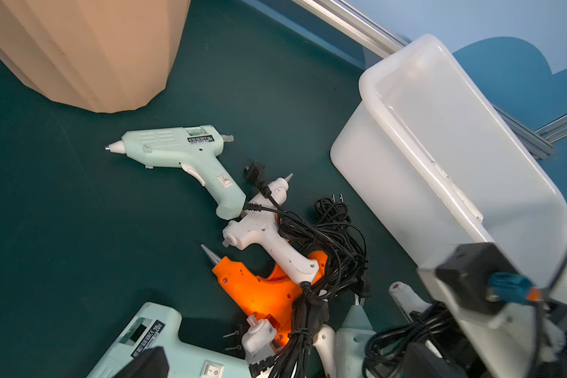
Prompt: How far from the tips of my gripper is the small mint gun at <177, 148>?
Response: 22 cm in a straight line.

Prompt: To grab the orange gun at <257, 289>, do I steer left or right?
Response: Left, I think.

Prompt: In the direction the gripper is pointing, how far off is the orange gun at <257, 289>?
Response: Something like 12 cm.

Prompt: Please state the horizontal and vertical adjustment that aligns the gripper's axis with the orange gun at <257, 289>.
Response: Shift 3 cm to the left and 8 cm down.

